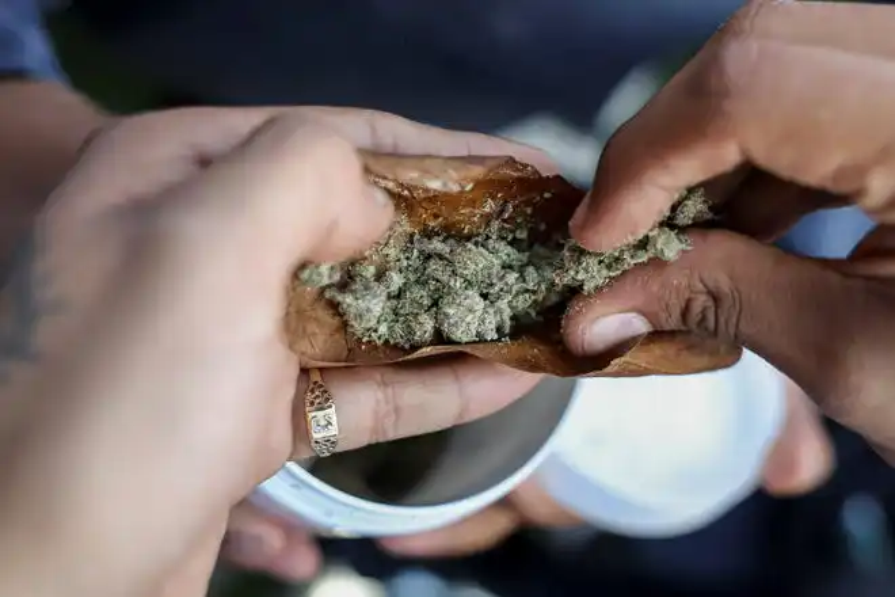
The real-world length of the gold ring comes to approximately 0.7 inches.
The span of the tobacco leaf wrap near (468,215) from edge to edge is 1.6 inches.
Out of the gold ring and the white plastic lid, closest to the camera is the gold ring.
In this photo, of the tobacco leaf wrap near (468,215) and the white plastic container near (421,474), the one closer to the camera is the tobacco leaf wrap.
